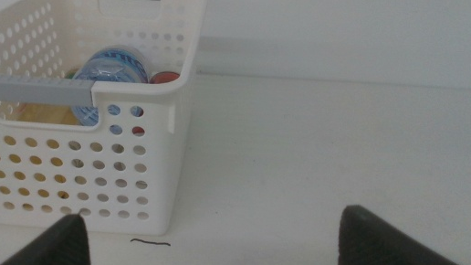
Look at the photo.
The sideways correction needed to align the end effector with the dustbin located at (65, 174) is 10.1 cm to the left.
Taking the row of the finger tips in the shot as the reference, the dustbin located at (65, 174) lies above it.
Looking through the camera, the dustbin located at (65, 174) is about 29.4 cm away.
